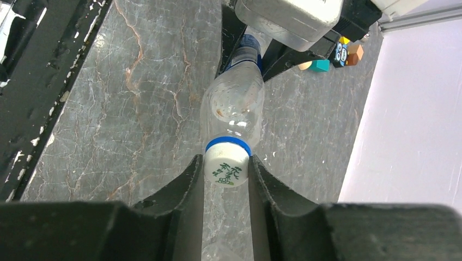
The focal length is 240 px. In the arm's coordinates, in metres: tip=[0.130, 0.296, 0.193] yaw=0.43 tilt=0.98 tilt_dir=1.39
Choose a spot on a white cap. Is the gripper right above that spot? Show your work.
White cap: pixel (226, 156)
Going straight down, the gripper lands at: (227, 157)
Error right in the picture ~ -0.005 m
Error up in the picture ~ 0.003 m
Picture right, in the arm's axes = (cos(yaw), sin(yaw)) = (cos(0.43), sin(0.43)) = (0.909, 0.417)
Picture up, in the arm's axes = (-sin(yaw), cos(yaw)) = (-0.417, 0.909)
Move = error right * picture right + error up * picture up = -0.005 * (0.909, 0.417) + 0.003 * (-0.417, 0.909) = (-0.006, 0.001) m
Target = tip + move = (0.130, 0.296) + (-0.006, 0.001) = (0.124, 0.297) m
Distance to move = sqrt((-0.006)**2 + 0.001**2) = 0.006 m
Lined up (within 0.02 m)? 0.006 < 0.02, so yes
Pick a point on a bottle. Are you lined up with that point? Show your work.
Bottle: pixel (231, 106)
Going straight down, the gripper lands at: (227, 157)
Error right in the picture ~ 0.021 m
Error up in the picture ~ 0.032 m
Picture right, in the arm's axes = (cos(yaw), sin(yaw)) = (cos(0.43), sin(0.43)) = (0.909, 0.417)
Picture up, in the arm's axes = (-sin(yaw), cos(yaw)) = (-0.417, 0.909)
Move = error right * picture right + error up * picture up = 0.021 * (0.909, 0.417) + 0.032 * (-0.417, 0.909) = (0.006, 0.038) m
Target = tip + move = (0.130, 0.296) + (0.006, 0.038) = (0.136, 0.334) m
Distance to move = sqrt(0.006**2 + 0.038**2) = 0.038 m
Lined up (within 0.02 m)? 0.038 >= 0.02, so no
